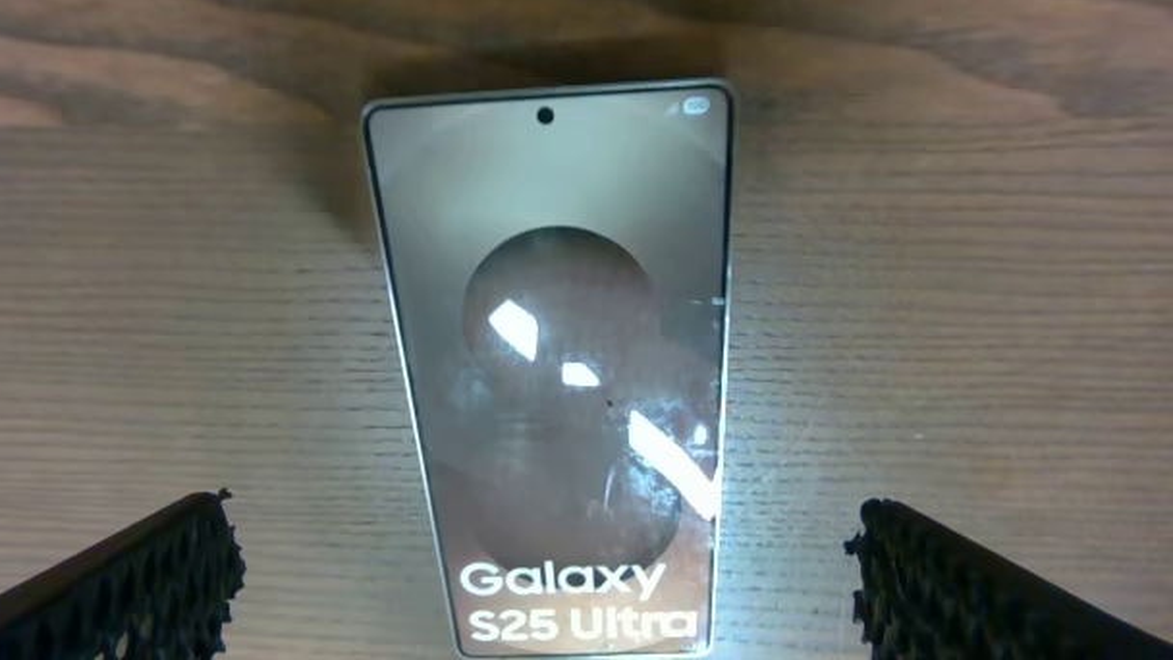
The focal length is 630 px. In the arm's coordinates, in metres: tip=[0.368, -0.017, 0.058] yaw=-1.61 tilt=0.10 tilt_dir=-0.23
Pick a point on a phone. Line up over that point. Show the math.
Phone: at (552, 188)
Spot straight below the gripper: (552, 367)
Gap right in the image ≈ -0.001 m
Gap up in the image ≈ 0.043 m
Image right, in the arm's axes = (cos(yaw), sin(yaw)) = (cos(-1.61), sin(-1.61)) = (-0.039, -0.999)
Image up, in the arm's axes = (-sin(yaw), cos(yaw)) = (0.999, -0.039)
Move = gap right × image right + gap up × image up = -0.001 × (-0.039, -0.999) + 0.043 × (0.999, -0.039) = (0.043, -0.001) m
Goal = tip + move = (0.368, -0.017) + (0.043, -0.001) = (0.411, -0.018) m
Length of the move = √(0.043² + (-0.001)²) = 0.043 m
Already lined up (within 0.02 m)? 0.043 ≥ 0.02, so no
